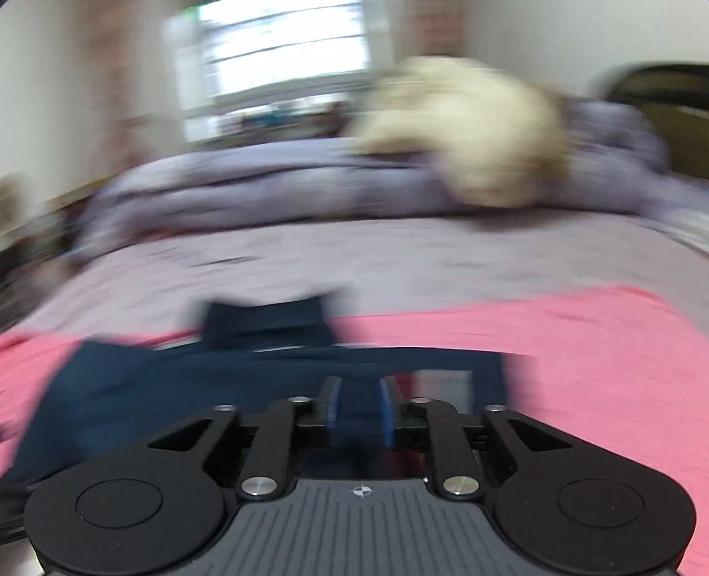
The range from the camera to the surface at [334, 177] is 762 millimeters.
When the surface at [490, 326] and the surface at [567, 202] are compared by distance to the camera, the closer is the surface at [490, 326].
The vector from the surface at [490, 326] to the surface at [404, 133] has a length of 532 millimeters.
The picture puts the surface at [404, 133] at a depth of 716 millimeters.
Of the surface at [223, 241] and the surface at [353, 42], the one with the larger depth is the surface at [353, 42].
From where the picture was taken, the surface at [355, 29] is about 2421 millimeters away.
